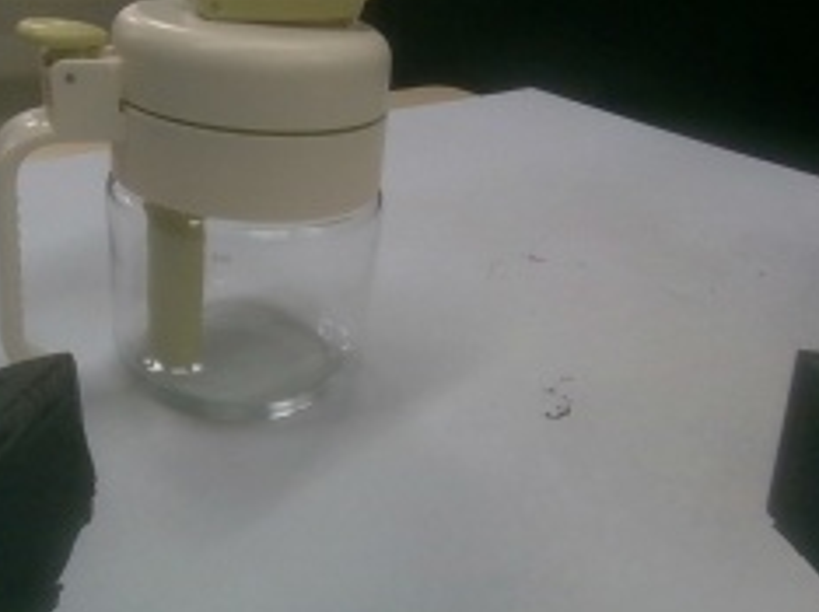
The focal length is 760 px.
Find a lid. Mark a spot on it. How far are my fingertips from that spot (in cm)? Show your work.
Where the fingertips would meet: at (418, 386), depth: about 11.4 cm
Lid: at (253, 54), depth: about 18.6 cm
Ahead = object depth - fingertip depth = 18.6 - 11.4 = 7.2 cm
Right of the fingertips: about -3.4 cm
Down from the fingertips: about -7.7 cm
Total distance = sqrt(ahead^2 + right^2 + down^2) = sqrt(7.2^2 + (-3.4)^2 + (-7.7)^2) = 11.1 cm
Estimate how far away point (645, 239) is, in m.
0.42
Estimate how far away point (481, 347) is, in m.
0.30
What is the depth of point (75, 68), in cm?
18.8
